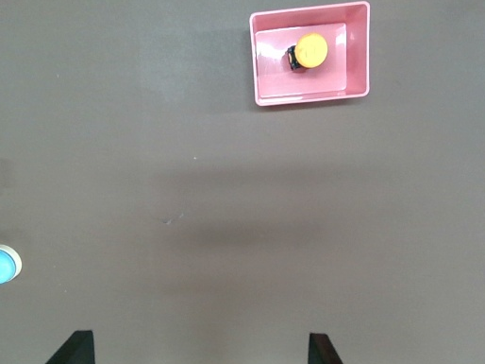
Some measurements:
Input: what is distance of the yellow cap to the camera
1: 43 cm
2: 65 cm
3: 98 cm
Output: 1
Input: need width of the yellow cap
A rough figure will do.
Output: 4 cm
